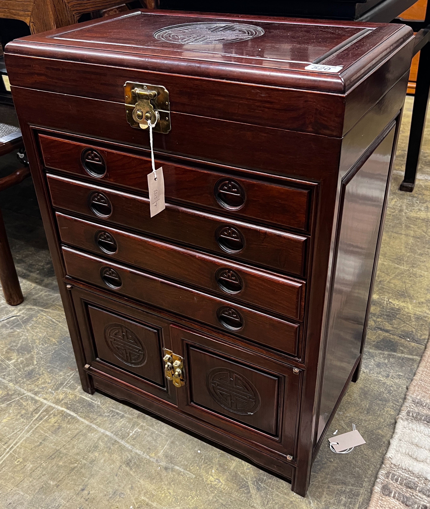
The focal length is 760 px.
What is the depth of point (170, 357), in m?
1.48
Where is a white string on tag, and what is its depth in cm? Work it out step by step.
Position in the image: (150, 142)
Endpoints: (153, 179), (155, 111)
Apparent span = sqrt((155 - 153)^2 + (179 - 111)^2) = 68 px
Physical span ≈ 10.7 cm
Depth = focal length * physical span / apparent span = 760 * 10.7 / 68 = 119.6 cm
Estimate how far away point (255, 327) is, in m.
1.31
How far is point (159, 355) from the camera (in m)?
1.51
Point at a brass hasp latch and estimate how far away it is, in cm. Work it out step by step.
Position in the image: (147, 106)
Endpoints: (125, 82), (169, 130)
Apparent span = sqrt((169 - 125)^2 + (130 - 82)^2) = 65 px
Physical span ≈ 10.3 cm
Depth = focal length * physical span / apparent span = 760 * 10.3 / 65 = 120.4 cm
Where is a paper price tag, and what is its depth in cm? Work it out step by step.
Position in the image: (156, 191)
Endpoints: (155, 215), (156, 169)
Apparent span = sqrt((156 - 155)^2 + (215 - 169)^2) = 46 px
Physical span ≈ 7.5 cm
Depth = focal length * physical span / apparent span = 760 * 7.5 / 46 = 123.9 cm
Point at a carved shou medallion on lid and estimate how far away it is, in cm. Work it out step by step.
Position in the image: (208, 33)
Endpoints: (153, 35), (263, 31)
Apparent span = sqrt((263 - 153)^2 + (35 - 31)^2) = 110 px
Physical span ≈ 19.2 cm
Depth = focal length * physical span / apparent span = 760 * 19.2 / 110 = 132.7 cm
